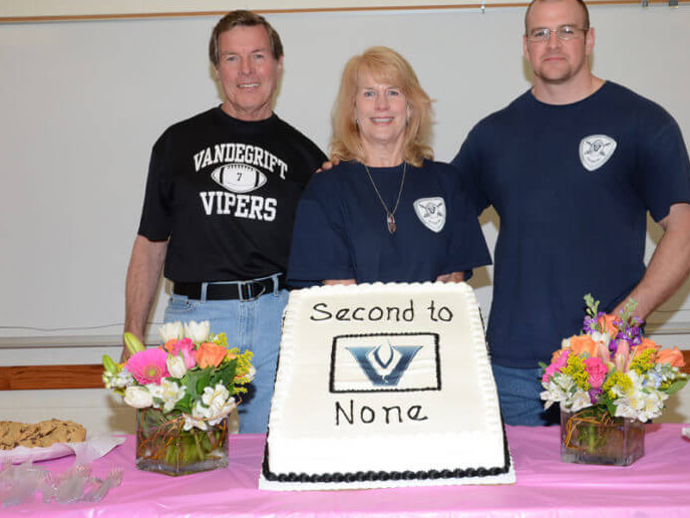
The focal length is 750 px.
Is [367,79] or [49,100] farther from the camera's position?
[49,100]

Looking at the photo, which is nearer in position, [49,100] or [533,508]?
[533,508]

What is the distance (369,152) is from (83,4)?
7.20 ft

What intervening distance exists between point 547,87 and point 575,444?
1259mm

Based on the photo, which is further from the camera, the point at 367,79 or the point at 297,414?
the point at 367,79

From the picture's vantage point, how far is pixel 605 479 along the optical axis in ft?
4.79

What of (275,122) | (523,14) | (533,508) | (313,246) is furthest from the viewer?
(523,14)

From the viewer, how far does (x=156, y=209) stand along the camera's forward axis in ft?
8.48

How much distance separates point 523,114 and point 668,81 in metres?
1.51

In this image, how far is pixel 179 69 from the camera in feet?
12.0

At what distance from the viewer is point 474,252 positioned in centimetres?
215

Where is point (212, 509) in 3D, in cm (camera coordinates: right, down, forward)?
(-24, 46, 139)

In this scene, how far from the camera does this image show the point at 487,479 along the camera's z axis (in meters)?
1.47

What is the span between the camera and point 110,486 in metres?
1.50

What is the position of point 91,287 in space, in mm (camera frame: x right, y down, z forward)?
(-1220, 136, 3672)

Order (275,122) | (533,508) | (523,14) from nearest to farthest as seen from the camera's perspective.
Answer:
(533,508)
(275,122)
(523,14)

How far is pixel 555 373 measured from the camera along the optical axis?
161 centimetres

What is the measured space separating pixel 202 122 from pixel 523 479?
1700mm

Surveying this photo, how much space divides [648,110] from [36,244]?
2.82 metres

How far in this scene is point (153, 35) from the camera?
364 cm

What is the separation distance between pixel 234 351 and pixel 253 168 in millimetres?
980

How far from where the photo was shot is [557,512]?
133 cm

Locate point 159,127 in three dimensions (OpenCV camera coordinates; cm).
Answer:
(-90, -64, 366)
